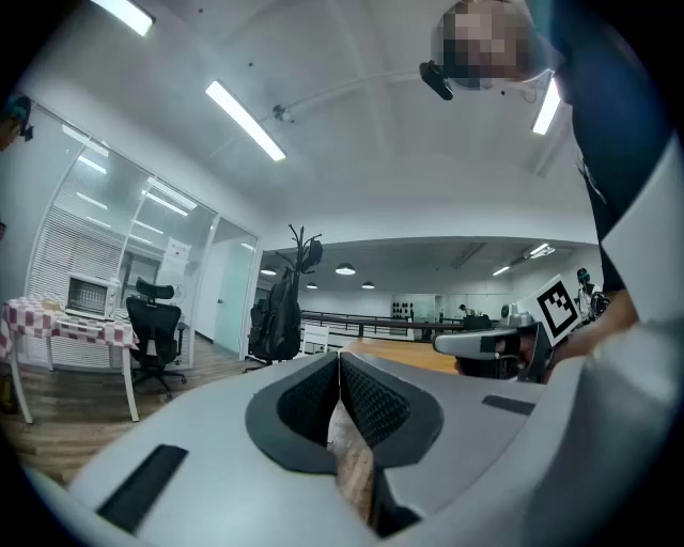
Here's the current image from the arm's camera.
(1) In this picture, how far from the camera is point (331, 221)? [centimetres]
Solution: From where the picture was taken, point (331, 221) is about 273.7cm away.
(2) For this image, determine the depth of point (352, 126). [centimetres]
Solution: The z-distance from the camera to point (352, 126) is 198.1cm.
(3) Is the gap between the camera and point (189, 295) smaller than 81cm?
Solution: no
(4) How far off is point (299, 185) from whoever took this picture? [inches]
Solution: The camera is separated from point (299, 185) by 117.8in.
